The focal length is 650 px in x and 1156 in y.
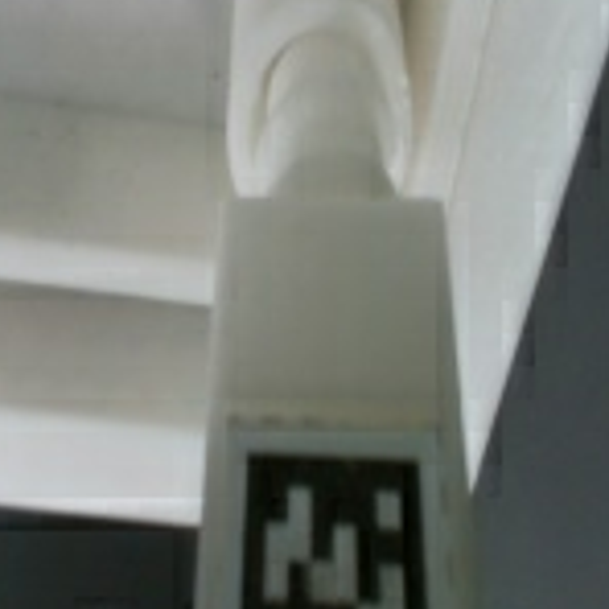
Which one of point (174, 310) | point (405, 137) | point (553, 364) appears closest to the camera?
point (405, 137)

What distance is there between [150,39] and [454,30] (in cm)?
6.4

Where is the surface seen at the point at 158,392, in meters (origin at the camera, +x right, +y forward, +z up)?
(-0.035, 0.152, -0.012)

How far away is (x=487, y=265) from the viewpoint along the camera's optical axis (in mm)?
135

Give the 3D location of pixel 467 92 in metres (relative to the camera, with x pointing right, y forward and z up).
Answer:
(0.029, 0.119, 0.021)

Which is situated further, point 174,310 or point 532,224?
point 174,310

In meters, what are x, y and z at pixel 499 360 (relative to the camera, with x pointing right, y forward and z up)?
(0.043, 0.146, -0.007)

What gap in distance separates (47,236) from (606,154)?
12.7 cm

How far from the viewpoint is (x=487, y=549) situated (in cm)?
22.0

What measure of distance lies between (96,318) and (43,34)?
40 mm

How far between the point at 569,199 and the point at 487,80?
0.186 ft

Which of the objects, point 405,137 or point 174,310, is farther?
point 174,310

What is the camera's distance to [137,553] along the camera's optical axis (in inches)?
8.62

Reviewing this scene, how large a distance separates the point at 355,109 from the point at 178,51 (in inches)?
2.35

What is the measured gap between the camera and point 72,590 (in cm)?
22.7

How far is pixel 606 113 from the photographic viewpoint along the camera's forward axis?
0.506 feet

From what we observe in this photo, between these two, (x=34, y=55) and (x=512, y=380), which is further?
(x=512, y=380)

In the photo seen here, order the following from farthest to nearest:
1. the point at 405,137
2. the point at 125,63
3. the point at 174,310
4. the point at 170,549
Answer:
the point at 170,549
the point at 174,310
the point at 125,63
the point at 405,137

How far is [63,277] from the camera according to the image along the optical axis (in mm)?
131

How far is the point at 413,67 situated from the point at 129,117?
0.204 ft

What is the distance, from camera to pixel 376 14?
100 mm

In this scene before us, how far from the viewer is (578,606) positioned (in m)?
0.235

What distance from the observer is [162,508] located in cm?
16.1
